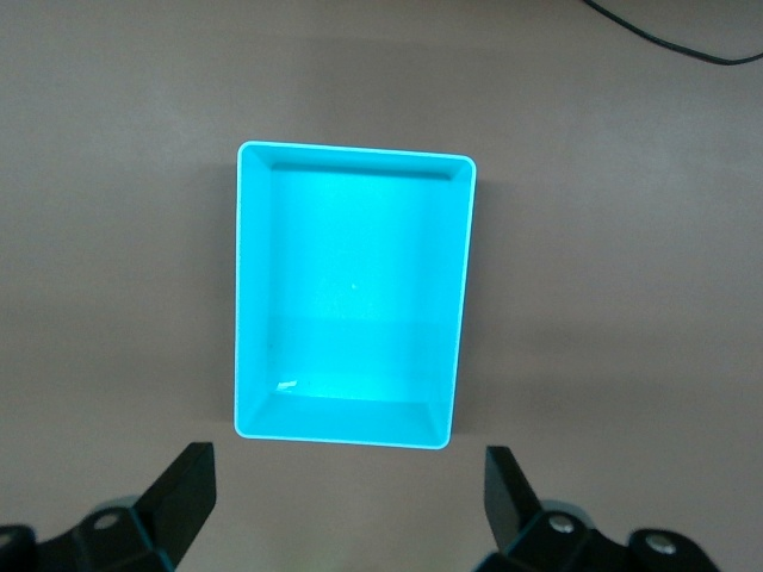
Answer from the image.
### need the TCP aimed at the cyan bin at column 355, row 153, camera frame up or down?
up

### How much more must the gripper move forward for its fingers to be level with the cyan bin at column 355, row 153?
0.320 m

